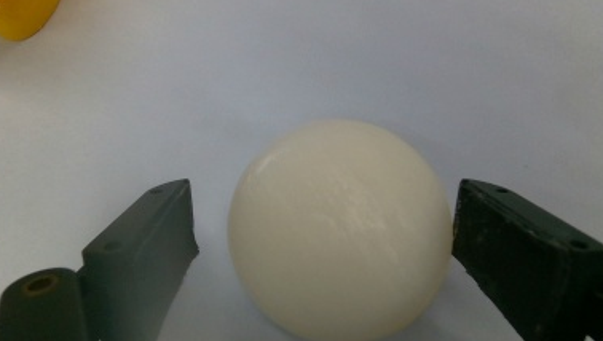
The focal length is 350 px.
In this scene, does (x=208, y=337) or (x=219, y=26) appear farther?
(x=219, y=26)

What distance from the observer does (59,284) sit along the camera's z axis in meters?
0.06

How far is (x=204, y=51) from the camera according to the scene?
159 mm

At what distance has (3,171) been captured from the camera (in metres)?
0.15

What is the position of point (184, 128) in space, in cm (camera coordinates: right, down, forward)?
(-5.1, -1.8, 14.8)

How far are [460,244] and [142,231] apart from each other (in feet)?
0.26

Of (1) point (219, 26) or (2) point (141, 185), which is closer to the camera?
(2) point (141, 185)

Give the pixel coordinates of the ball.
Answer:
[340, 228]

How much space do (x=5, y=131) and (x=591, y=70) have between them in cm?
25.5

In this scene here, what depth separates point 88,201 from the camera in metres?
0.14

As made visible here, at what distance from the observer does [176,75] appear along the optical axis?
15.6cm

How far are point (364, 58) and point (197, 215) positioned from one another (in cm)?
9.8

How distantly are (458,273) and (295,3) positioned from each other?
13.6cm

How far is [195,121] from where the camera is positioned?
0.488 ft

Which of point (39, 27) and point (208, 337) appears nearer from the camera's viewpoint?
point (208, 337)

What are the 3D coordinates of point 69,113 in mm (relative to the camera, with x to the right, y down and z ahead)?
(-105, -26, 153)

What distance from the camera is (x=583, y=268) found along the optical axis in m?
0.06

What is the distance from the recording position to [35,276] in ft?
0.20
